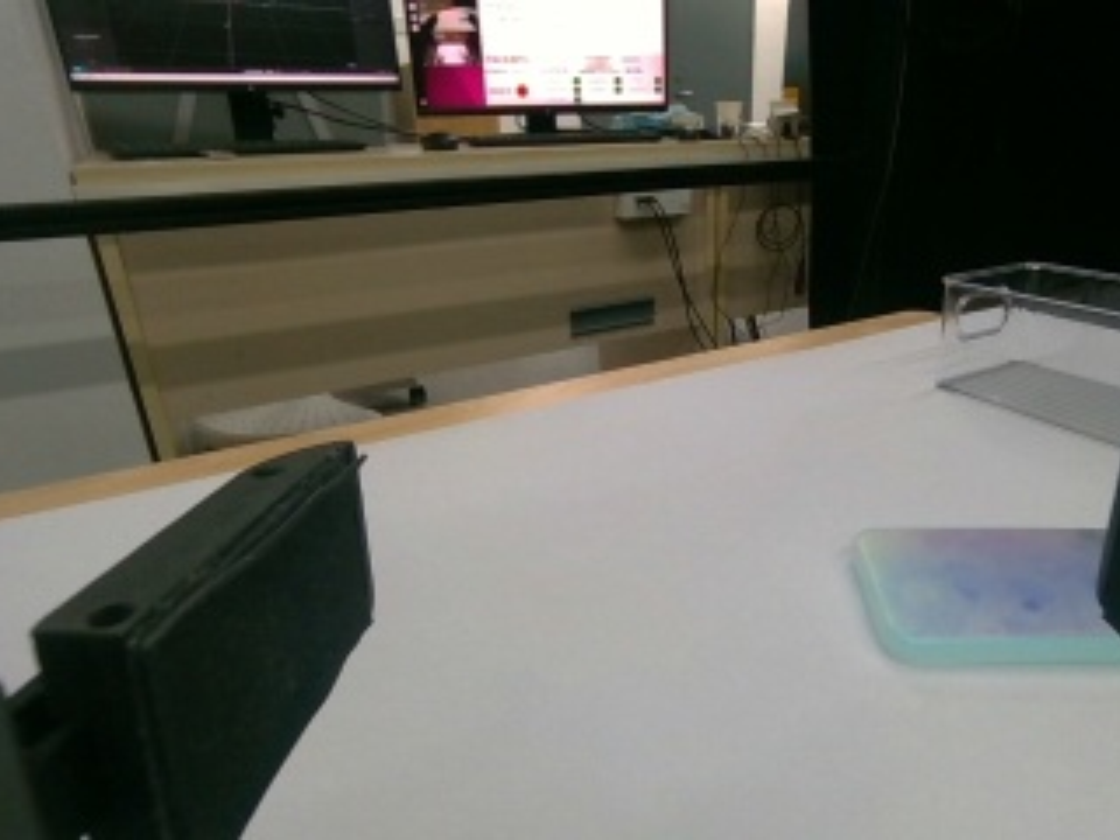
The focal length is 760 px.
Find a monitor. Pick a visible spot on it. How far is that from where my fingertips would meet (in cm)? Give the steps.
Where the fingertips would meet: pixel (718, 470), depth ≈ 11.4 cm
Monitor: pixel (533, 61), depth ≈ 178.2 cm
Ahead = object depth − fingertip depth = 178.2 − 11.4 = 166.8 cm
Right of the fingertips ≈ -29.2 cm
Down from the fingertips ≈ -85.3 cm
Straight-line distance = √(ahead² + right² + down²) = √(166.8² + (-29.2)² + (-85.3)²) = 189.6 cm
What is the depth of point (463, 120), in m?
1.850
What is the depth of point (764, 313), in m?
1.930
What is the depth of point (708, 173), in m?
1.369
